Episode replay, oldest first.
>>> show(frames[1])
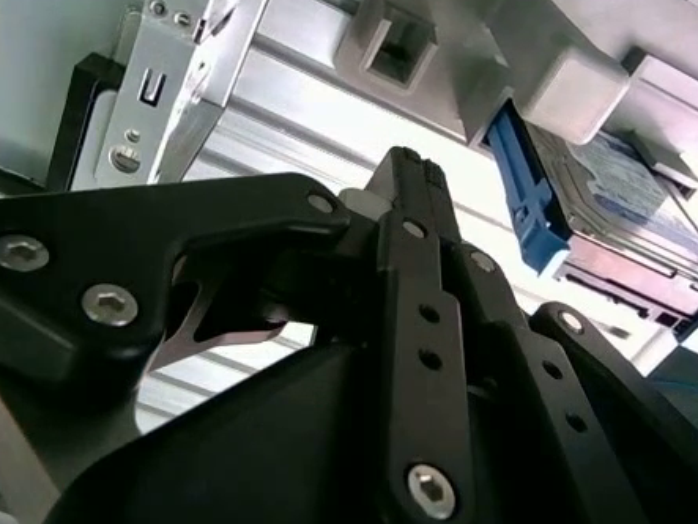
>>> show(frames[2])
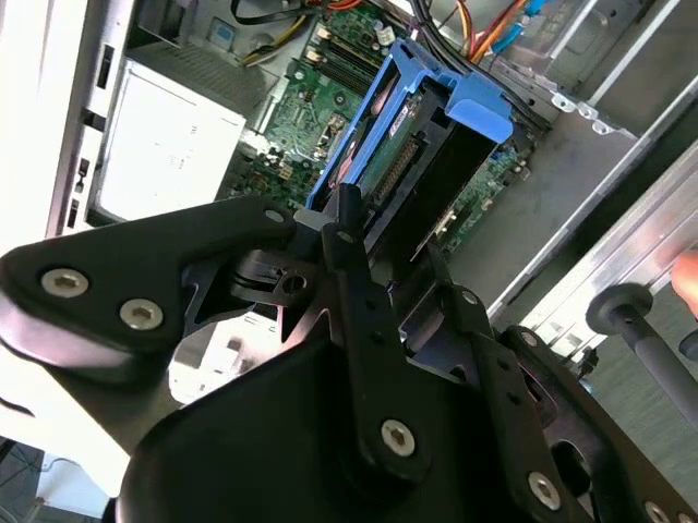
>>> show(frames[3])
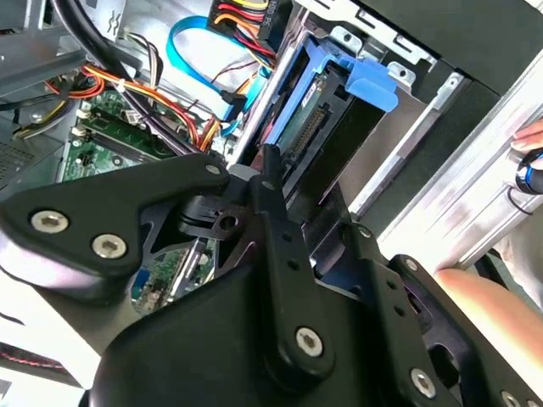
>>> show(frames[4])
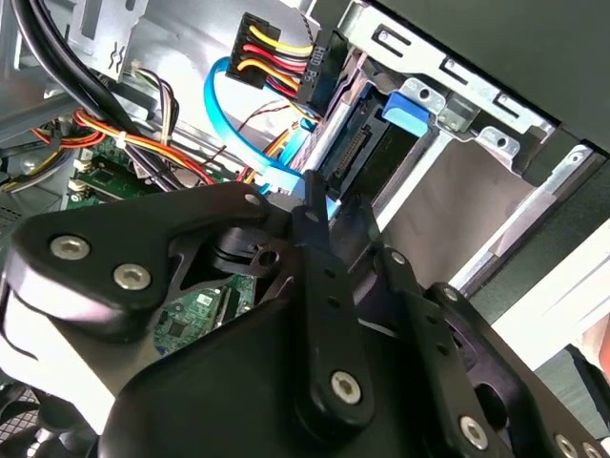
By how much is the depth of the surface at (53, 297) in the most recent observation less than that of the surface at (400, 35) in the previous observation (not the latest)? 3.7 in
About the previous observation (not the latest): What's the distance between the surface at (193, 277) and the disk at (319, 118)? About 14.1 in
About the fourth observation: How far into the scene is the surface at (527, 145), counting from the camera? About 5.4 in
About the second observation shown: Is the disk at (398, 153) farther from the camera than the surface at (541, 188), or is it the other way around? The surface at (541, 188)
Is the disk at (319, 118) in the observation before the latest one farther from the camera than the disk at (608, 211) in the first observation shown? No
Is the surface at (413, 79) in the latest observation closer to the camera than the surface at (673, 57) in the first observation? Yes
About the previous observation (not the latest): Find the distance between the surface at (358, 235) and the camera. About 4.9 in
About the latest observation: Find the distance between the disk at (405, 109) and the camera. About 5.3 in
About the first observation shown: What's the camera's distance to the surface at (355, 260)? About 4.5 in
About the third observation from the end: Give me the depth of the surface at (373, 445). About 2.5 in
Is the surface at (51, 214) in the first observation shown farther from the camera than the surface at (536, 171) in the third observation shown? No
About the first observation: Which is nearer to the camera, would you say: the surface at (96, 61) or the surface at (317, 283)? The surface at (317, 283)
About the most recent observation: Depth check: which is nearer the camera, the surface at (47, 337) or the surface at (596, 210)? The surface at (47, 337)
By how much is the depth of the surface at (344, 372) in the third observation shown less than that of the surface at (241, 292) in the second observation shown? 1.4 in
